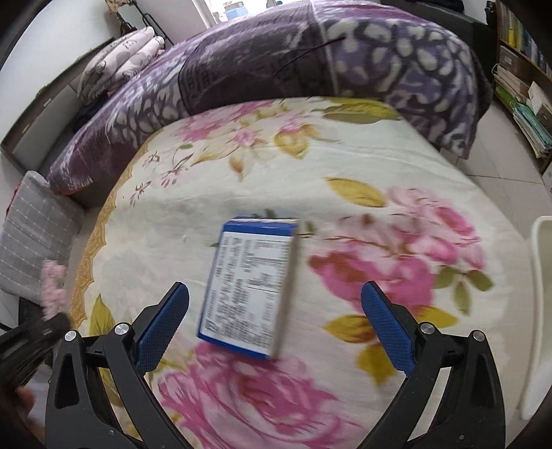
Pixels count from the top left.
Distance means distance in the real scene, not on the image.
measured distance the point at column 355, row 273 to the point at column 412, row 93: 283 millimetres
Distance (the point at column 145, row 292, the point at column 363, row 138): 273 millimetres
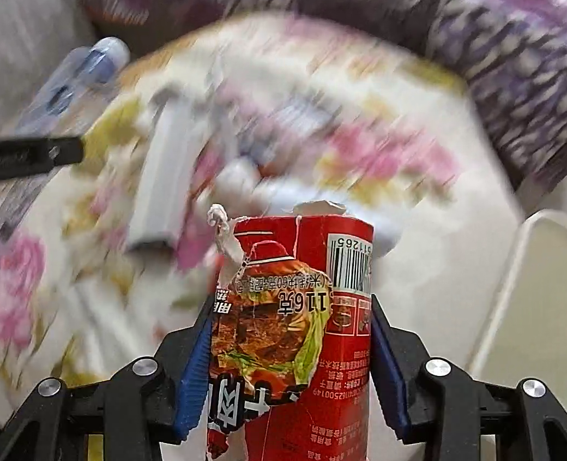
measured distance the point at column 180, row 31 to the point at column 164, row 64: 403 millimetres
Distance (the point at column 78, row 246, the point at column 152, row 454): 306 millimetres
